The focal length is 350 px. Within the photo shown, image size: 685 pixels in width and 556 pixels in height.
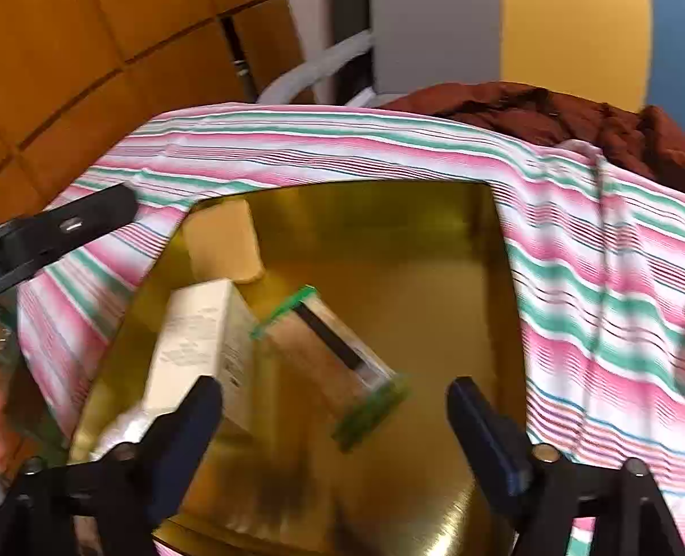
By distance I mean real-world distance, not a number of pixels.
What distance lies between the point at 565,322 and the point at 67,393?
17.71 inches

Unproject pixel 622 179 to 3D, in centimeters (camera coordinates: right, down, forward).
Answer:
(32.2, -11.5, 29.6)

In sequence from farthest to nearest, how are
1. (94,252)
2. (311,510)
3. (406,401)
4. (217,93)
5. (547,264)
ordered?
(217,93) → (94,252) → (547,264) → (406,401) → (311,510)

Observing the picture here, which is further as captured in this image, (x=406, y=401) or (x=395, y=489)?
(x=406, y=401)

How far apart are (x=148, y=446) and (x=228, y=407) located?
0.419 ft

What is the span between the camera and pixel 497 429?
0.07 metres

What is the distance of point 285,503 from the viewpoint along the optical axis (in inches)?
7.19

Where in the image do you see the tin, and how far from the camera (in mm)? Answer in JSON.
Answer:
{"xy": [449, 238], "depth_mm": 285}

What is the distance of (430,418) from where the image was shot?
0.20m

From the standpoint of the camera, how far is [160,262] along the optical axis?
0.28 metres

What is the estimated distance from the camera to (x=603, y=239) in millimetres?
249

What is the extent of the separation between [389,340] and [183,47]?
1089 mm

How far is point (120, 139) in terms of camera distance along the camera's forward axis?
77.3cm

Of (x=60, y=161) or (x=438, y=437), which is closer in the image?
(x=438, y=437)

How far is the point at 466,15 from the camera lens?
2.136 feet

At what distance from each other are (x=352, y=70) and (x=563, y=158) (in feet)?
2.87

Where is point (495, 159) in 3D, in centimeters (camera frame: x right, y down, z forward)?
(16.3, -12.6, 33.3)

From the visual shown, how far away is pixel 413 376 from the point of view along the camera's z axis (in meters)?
0.22
